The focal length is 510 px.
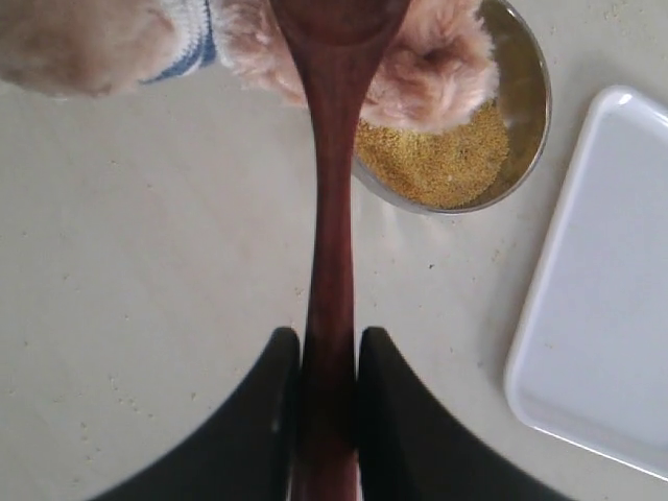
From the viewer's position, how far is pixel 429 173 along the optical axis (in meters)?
0.300

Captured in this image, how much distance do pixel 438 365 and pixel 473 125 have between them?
16.0cm

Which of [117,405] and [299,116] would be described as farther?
[299,116]

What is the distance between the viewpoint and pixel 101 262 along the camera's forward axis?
296 millimetres

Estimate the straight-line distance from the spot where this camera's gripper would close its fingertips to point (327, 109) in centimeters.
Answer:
6.0

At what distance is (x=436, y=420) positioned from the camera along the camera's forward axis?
0.080 meters

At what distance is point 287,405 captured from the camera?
8.6 cm

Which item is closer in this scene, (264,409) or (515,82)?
(264,409)

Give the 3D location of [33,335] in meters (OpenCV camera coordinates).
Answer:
(-0.163, 0.059, 0.285)

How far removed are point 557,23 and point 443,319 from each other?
0.240 metres

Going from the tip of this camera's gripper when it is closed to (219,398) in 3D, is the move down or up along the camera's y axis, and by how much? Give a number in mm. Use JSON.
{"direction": "down", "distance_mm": 70}

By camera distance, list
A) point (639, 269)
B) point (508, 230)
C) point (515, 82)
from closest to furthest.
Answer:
point (515, 82) → point (508, 230) → point (639, 269)

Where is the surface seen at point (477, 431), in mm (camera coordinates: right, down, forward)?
(100, 139, 355)

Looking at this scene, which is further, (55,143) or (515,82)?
(515,82)

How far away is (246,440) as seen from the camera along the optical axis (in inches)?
2.85

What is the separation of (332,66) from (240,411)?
0.270 ft

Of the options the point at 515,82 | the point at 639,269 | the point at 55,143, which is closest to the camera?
the point at 55,143

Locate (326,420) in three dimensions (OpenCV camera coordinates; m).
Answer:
(-0.001, 0.037, 0.099)

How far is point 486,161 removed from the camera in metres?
0.319

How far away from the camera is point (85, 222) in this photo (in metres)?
0.295

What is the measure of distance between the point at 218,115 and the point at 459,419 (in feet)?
0.839

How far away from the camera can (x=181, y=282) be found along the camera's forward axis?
1.008ft

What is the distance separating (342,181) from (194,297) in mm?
216

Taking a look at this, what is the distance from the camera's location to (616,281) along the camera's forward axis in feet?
1.287

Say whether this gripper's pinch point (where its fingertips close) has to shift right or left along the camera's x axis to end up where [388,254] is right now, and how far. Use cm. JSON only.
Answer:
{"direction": "right", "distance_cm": 3.9}

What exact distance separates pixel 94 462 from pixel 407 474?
0.931ft

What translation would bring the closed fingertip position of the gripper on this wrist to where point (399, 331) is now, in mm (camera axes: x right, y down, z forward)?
(46, 37, 223)
